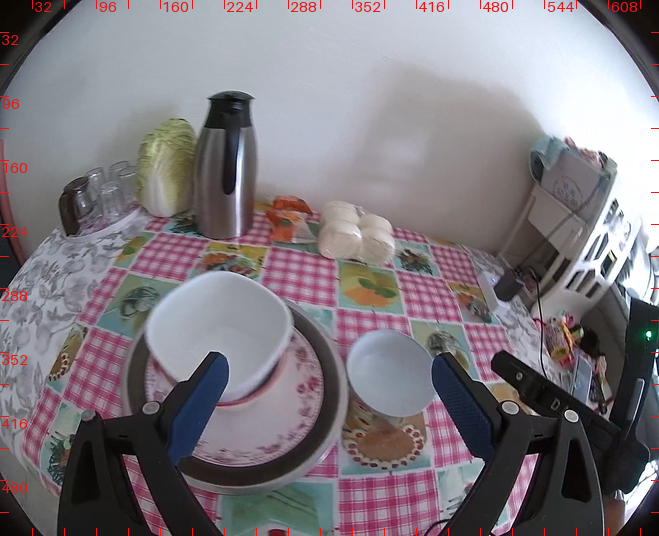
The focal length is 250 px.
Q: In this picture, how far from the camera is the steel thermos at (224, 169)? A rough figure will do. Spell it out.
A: thirty-three centimetres
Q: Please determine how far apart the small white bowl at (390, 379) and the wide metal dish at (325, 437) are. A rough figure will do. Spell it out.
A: thirteen centimetres
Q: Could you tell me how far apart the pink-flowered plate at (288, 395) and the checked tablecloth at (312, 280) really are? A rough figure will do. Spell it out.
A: twenty-two centimetres
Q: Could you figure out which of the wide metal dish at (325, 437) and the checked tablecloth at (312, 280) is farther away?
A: the checked tablecloth
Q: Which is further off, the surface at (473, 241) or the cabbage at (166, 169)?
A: the surface at (473, 241)
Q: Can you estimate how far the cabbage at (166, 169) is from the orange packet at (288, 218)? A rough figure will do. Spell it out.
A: twenty-seven centimetres
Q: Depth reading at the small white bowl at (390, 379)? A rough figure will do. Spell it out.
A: twenty-nine centimetres
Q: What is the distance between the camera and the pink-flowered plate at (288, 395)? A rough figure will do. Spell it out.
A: twenty-five centimetres
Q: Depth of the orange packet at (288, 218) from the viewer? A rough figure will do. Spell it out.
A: forty-seven centimetres
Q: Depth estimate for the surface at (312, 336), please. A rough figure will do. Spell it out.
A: twenty-eight centimetres
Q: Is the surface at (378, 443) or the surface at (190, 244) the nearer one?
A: the surface at (378, 443)
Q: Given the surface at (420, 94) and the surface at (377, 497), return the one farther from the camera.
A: the surface at (420, 94)
